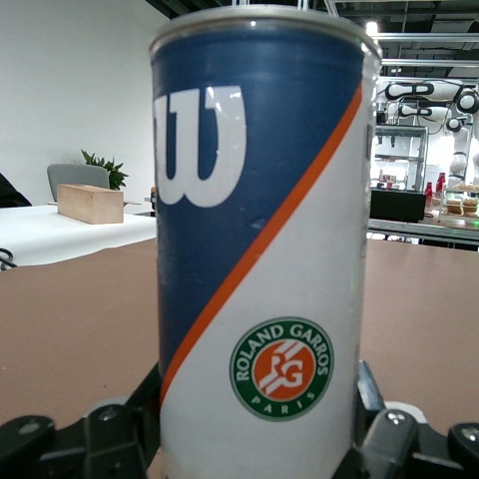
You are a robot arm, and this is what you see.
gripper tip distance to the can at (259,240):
9 cm
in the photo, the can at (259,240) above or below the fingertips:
above
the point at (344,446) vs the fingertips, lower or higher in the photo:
lower
